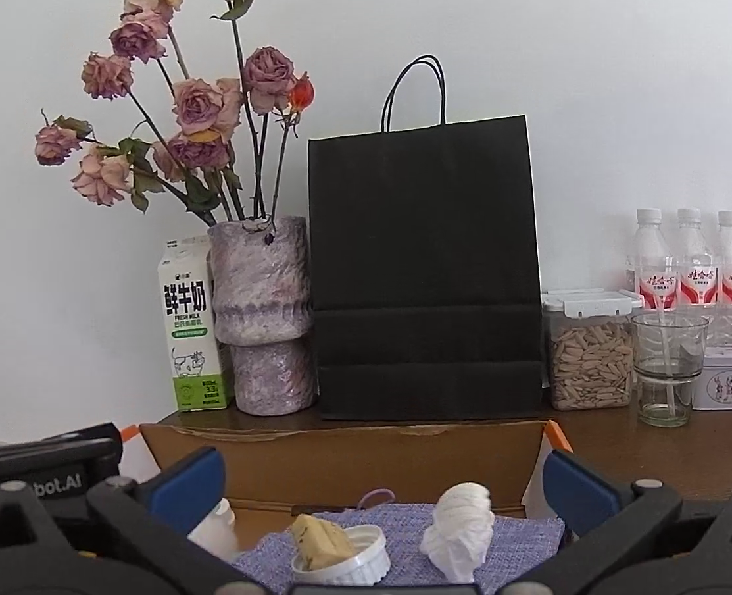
Query: Which has more distance from the camera: the spot at pixel (372, 225) or the spot at pixel (511, 449)?
Result: spot at pixel (372, 225)
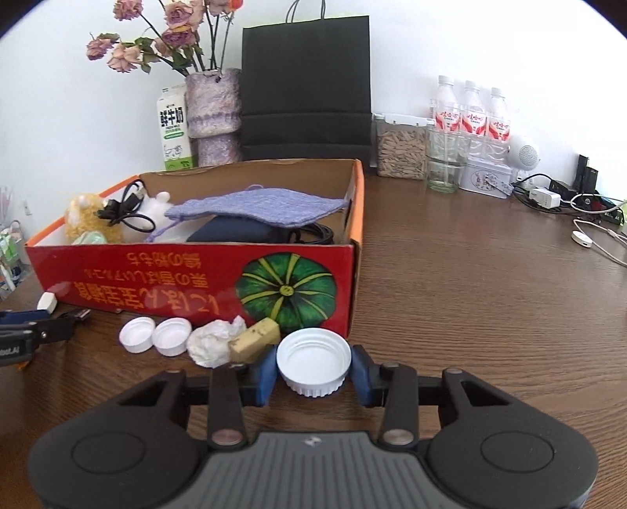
Query: Which has more distance from the camera: the spot at pixel (128, 226) or the spot at pixel (372, 403)?
Result: spot at pixel (128, 226)
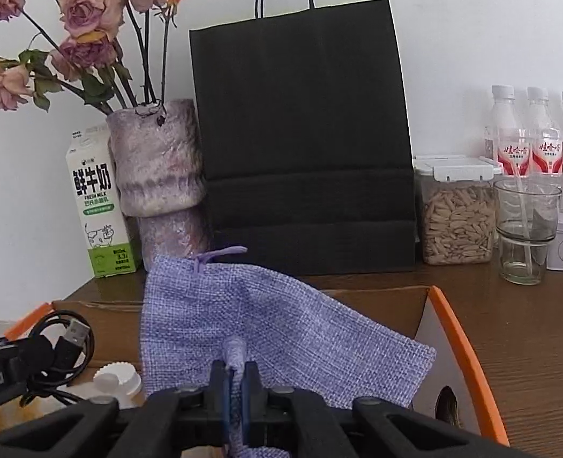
Query: Which has more distance from the camera: the spot at pixel (470, 404) or the spot at pixel (111, 91)?
Result: spot at pixel (111, 91)
